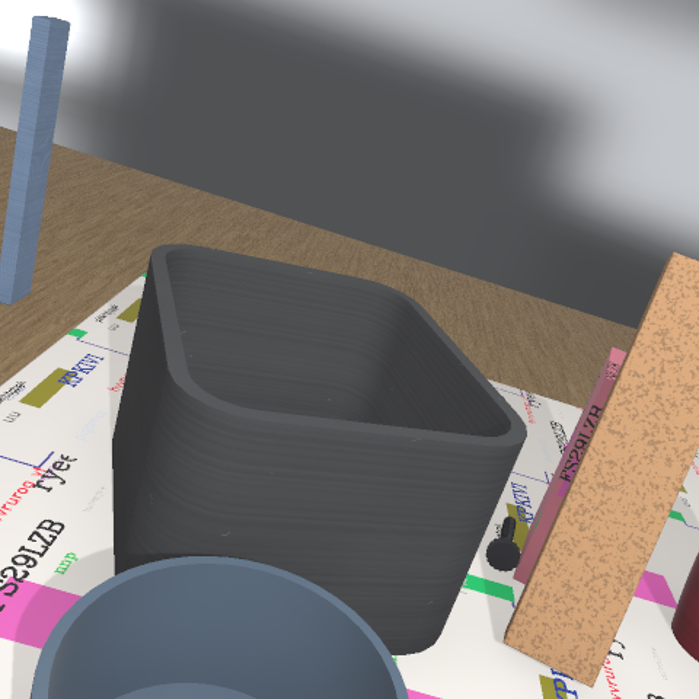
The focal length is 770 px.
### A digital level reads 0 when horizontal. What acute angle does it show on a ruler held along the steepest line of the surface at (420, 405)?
90°

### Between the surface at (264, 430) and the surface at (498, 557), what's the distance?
212 mm

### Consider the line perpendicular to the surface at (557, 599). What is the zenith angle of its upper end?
70°

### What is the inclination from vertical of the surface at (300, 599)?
0°

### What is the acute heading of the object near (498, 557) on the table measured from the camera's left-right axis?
72°

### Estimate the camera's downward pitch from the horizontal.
21°

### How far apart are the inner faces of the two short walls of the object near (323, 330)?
176 mm

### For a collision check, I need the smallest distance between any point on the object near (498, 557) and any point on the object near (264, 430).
43 mm

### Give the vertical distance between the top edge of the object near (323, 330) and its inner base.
107 mm

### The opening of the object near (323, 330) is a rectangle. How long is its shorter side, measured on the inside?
144 mm

